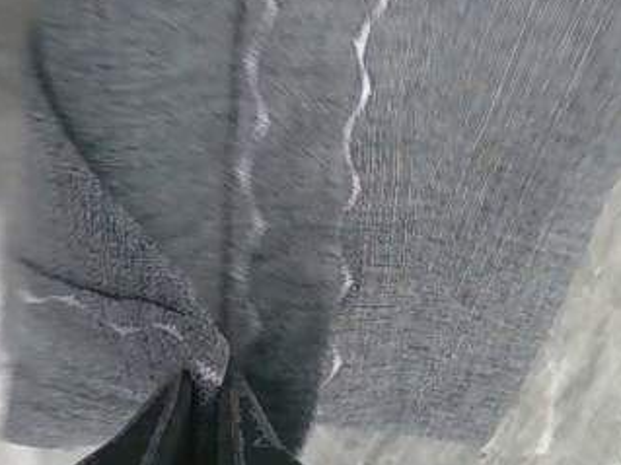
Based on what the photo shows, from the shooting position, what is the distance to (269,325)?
0.202 metres

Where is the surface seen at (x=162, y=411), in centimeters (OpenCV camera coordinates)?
(-2.3, 2.8, 11.5)

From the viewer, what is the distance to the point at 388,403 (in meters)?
0.227

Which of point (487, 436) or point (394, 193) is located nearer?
point (394, 193)

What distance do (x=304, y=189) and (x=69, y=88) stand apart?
62mm

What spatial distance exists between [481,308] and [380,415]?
0.143ft

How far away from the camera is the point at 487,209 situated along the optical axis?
0.697 ft

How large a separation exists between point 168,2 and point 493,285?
0.118m

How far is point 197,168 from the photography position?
0.183 m

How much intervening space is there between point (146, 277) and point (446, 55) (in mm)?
91

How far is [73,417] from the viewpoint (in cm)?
19.2

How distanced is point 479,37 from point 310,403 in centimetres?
10.6

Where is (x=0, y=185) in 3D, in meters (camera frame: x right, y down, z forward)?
(-0.070, -0.011, 0.168)

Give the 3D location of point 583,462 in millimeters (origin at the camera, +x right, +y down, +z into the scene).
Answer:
(100, 85, 285)

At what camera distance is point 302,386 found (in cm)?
21.2

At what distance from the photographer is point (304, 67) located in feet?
0.598

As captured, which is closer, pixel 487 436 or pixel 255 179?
pixel 255 179

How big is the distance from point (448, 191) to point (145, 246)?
81mm

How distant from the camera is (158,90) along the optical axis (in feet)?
0.568

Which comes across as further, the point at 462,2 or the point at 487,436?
the point at 487,436

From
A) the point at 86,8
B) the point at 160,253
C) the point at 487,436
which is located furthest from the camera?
the point at 487,436

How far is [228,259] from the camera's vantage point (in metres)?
0.193

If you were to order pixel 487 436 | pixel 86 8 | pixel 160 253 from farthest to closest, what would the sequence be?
pixel 487 436 → pixel 160 253 → pixel 86 8
